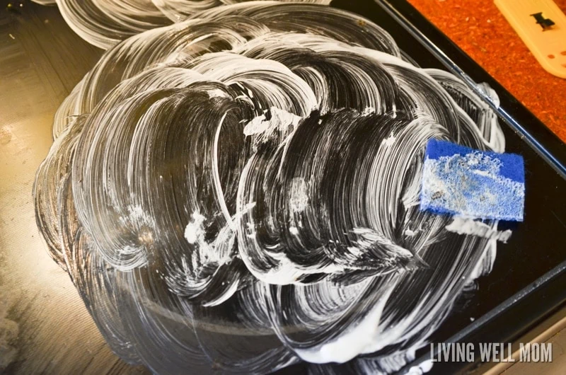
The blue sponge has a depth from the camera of 17.0 in.
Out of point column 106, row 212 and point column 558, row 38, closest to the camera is point column 106, row 212.
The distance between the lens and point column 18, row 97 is 18.9 in.
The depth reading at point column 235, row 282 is 15.9 in.
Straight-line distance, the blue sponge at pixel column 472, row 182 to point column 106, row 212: 11.3 in.
